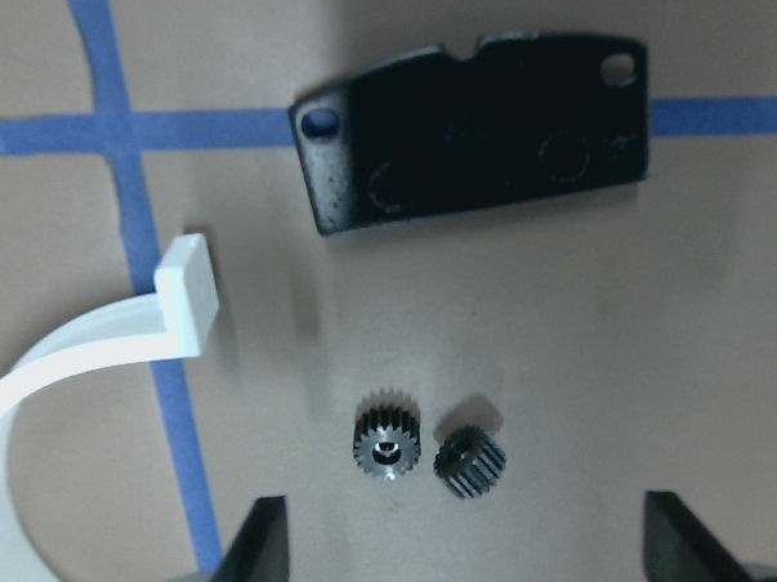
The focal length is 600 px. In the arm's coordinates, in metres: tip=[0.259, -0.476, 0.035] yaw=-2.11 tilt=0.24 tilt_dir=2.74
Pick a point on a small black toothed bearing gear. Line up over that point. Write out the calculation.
Small black toothed bearing gear: pixel (470, 460)
Going straight down, the gripper lands at: (450, 428)
Offset right in the image ≈ 0.006 m
Offset up in the image ≈ -0.007 m
Image right, in the arm's axes = (cos(yaw), sin(yaw)) = (cos(-2.11), sin(-2.11)) = (-0.513, -0.858)
Image up, in the arm's axes = (-sin(yaw), cos(yaw)) = (0.858, -0.513)
Move = offset right × image right + offset up × image up = 0.006 × (-0.513, -0.858) + (-0.007) × (0.858, -0.513) = (-0.009, -0.002) m
Goal = tip + move = (0.259, -0.476) + (-0.009, -0.002) = (0.250, -0.478) m
Distance to move = √((-0.009)² + (-0.002)²) = 0.009 m
Already lined up (within 0.02 m)? 0.009 < 0.02, so yes
